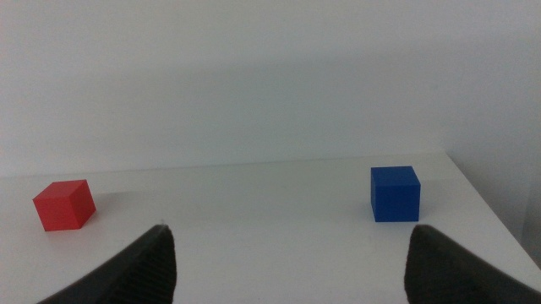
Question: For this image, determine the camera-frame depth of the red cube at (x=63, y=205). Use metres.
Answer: 0.504

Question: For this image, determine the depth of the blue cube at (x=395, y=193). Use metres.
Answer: 0.446

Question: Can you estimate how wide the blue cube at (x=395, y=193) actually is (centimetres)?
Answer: 5.3

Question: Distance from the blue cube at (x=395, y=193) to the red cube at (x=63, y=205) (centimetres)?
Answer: 42.0

